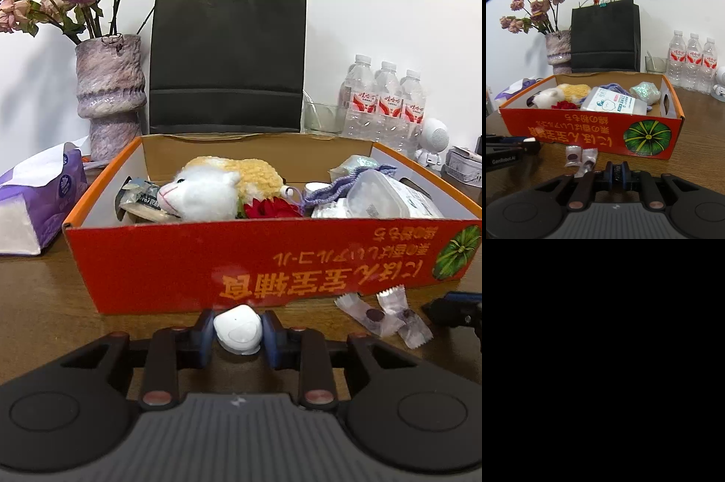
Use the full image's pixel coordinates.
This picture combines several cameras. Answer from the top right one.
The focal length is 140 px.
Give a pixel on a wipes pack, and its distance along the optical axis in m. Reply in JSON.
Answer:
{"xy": [614, 103], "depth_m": 0.180}

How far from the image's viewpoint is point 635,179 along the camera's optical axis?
0.088m

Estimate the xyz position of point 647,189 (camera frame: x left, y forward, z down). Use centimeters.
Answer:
(-2.3, 6.5, 3.8)

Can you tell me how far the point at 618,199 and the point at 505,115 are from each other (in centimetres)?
25.2

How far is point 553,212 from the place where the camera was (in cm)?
4.5

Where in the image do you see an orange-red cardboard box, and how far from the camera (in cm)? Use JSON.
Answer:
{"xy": [598, 134], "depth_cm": 17.9}

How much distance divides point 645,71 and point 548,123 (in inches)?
17.80

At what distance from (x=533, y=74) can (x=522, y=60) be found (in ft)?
0.519

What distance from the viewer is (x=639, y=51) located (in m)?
0.457

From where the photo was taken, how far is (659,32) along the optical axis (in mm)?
418

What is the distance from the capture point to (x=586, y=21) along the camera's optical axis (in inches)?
16.05

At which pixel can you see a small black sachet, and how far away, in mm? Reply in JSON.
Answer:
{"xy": [617, 171], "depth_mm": 121}

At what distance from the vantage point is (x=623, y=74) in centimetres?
34.7

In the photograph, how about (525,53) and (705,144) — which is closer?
(705,144)

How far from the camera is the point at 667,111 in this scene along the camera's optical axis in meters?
0.224

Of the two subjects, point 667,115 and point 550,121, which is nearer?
point 550,121

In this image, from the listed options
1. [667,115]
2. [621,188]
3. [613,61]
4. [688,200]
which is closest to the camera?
[688,200]

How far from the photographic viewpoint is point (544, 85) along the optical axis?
1.185ft

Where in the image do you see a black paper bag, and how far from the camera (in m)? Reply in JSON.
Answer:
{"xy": [605, 37], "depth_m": 0.414}

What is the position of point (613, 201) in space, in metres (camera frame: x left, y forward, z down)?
(-0.007, 0.131, 0.089)

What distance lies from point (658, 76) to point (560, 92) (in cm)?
24.3
